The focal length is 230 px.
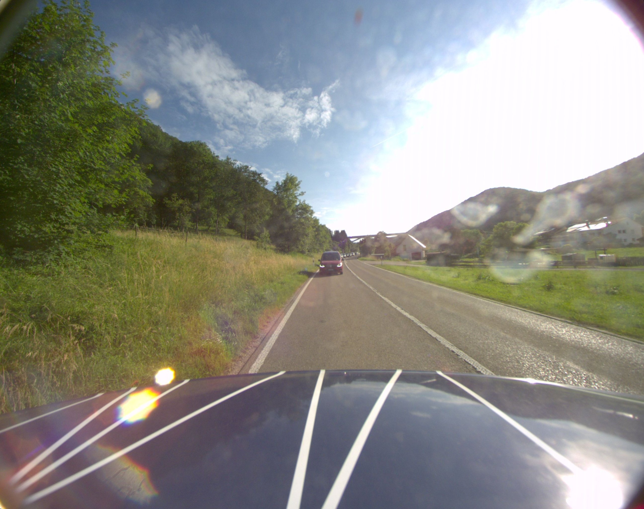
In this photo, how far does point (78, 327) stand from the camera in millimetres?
3772

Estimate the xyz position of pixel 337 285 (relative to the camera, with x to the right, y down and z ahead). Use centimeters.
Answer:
(72, 149, 1172)

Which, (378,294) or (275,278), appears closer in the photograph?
(378,294)

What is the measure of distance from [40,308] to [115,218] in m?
4.05

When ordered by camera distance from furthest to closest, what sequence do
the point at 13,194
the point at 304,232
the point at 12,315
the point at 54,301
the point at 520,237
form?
the point at 520,237, the point at 304,232, the point at 13,194, the point at 54,301, the point at 12,315

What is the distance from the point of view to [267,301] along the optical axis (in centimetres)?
753

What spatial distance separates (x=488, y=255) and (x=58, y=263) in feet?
212

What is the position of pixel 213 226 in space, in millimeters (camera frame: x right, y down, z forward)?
(-29392, -8195, 60727)

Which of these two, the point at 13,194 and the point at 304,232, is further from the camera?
the point at 304,232

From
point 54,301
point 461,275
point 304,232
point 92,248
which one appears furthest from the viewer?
point 304,232

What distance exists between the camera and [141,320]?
386 cm

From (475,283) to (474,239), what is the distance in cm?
6648

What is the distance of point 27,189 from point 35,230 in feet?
3.68

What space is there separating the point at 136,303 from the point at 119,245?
19.7ft

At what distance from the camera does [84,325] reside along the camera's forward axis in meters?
3.65

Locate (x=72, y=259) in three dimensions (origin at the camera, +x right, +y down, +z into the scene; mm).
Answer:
(-6392, 67, 5772)

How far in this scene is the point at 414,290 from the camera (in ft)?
30.7

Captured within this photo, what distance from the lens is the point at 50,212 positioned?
16.9 ft

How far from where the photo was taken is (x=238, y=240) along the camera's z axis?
4489 centimetres

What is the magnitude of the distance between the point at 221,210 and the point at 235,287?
170 feet

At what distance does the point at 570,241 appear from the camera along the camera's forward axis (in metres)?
79.2

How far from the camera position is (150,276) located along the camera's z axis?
21.9ft

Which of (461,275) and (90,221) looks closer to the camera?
(90,221)
